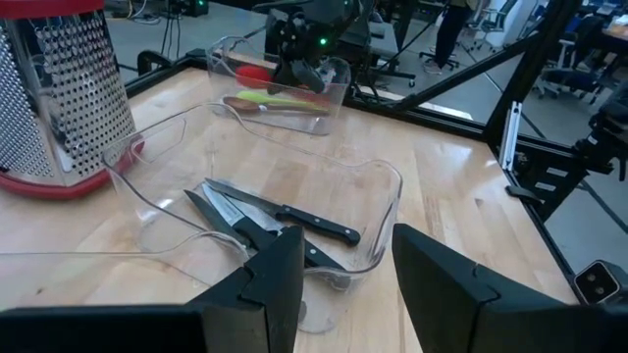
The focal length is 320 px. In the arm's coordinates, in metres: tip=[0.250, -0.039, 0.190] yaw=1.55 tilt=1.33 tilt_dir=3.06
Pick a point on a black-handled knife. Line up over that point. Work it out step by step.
Black-handled knife: at (285, 212)
Where the gripper would land: below the image
Offset right in the image: about -0.008 m
Offset up in the image: about 0.212 m
Image right, in the arm's axes = (cos(yaw), sin(yaw)) = (cos(1.55), sin(1.55)) = (0.021, 1.000)
Image up, in the arm's axes = (-sin(yaw), cos(yaw)) = (-1.000, 0.021)
Move = offset right * image right + offset up * image up = -0.008 * (0.021, 1.000) + 0.212 * (-1.000, 0.021) = (-0.212, -0.004) m
New position = tip + move = (0.250, -0.039) + (-0.212, -0.004) = (0.038, -0.043) m
Length of the move = sqrt((-0.212)^2 + (-0.004)^2) = 0.212 m
Lined up before the move (within 0.02 m)? 0.212 >= 0.02, so no
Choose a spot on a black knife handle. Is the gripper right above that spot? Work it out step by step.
Black knife handle: at (328, 228)
Where the gripper would land: below the image
Offset right in the image: about 0.043 m
Offset up in the image: about 0.194 m
Image right, in the arm's axes = (cos(yaw), sin(yaw)) = (cos(1.55), sin(1.55)) = (0.021, 1.000)
Image up, in the arm's axes = (-sin(yaw), cos(yaw)) = (-1.000, 0.021)
Move = offset right * image right + offset up * image up = 0.043 * (0.021, 1.000) + 0.194 * (-1.000, 0.021) = (-0.193, 0.047) m
New position = tip + move = (0.250, -0.039) + (-0.193, 0.047) = (0.057, 0.008) m
Length of the move = sqrt((-0.193)^2 + 0.047^2) = 0.199 m
Lined up (within 0.02 m)? 0.199 >= 0.02, so no
